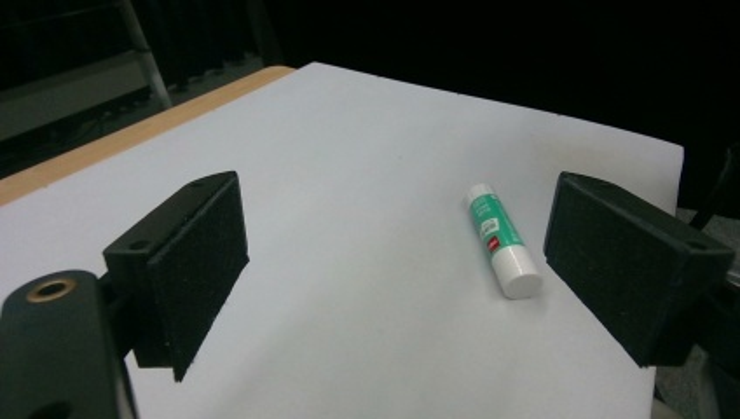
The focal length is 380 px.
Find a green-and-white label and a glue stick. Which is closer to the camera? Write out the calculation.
Green-and-white label: at (496, 231), depth: about 26.4 cm
Glue stick: at (515, 269), depth: about 23.8 cm
Comparison: 23.8 < 26.4
Answer: glue stick
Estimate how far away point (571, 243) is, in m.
0.093
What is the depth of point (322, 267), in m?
0.275
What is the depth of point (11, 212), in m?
0.342
